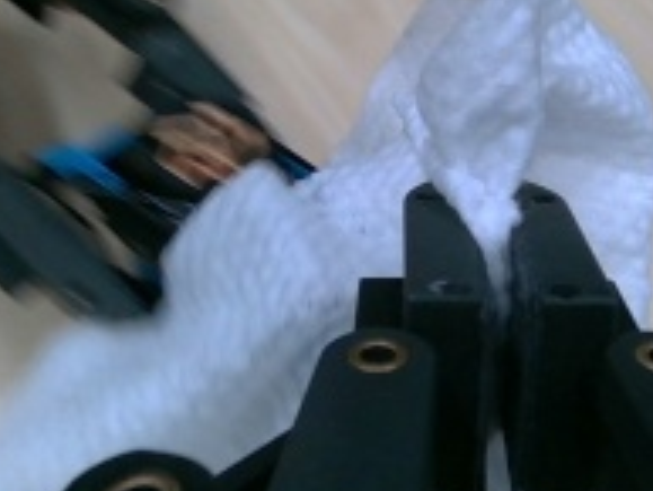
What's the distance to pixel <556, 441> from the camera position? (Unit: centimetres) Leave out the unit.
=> 7.4
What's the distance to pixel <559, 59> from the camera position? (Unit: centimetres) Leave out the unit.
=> 9.9
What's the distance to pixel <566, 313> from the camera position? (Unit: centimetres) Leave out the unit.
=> 7.0
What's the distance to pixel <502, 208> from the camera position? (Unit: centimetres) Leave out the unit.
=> 9.2
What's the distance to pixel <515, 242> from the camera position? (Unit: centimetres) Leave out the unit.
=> 8.5
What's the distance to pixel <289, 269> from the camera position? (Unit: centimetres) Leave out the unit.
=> 10.0
